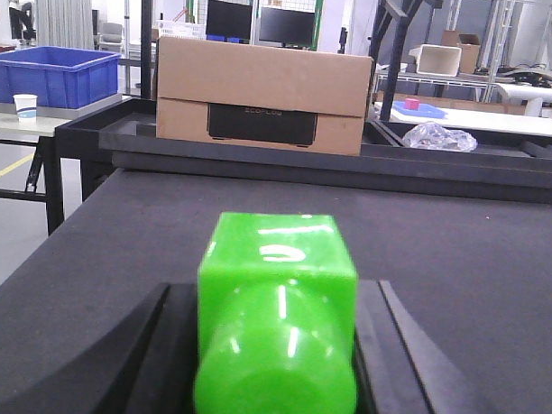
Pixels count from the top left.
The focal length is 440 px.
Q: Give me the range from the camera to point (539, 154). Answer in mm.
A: I'd estimate 1859 millimeters.
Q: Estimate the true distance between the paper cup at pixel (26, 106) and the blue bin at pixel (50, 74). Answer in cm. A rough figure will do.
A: They're about 14 centimeters apart.
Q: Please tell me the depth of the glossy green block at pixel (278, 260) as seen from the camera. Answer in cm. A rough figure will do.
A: Estimated at 9 centimeters.
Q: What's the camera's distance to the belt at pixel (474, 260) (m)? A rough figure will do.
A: Roughly 0.75 meters.
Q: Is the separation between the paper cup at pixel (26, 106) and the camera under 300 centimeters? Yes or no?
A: yes
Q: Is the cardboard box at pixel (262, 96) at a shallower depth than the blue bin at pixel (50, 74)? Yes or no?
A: yes
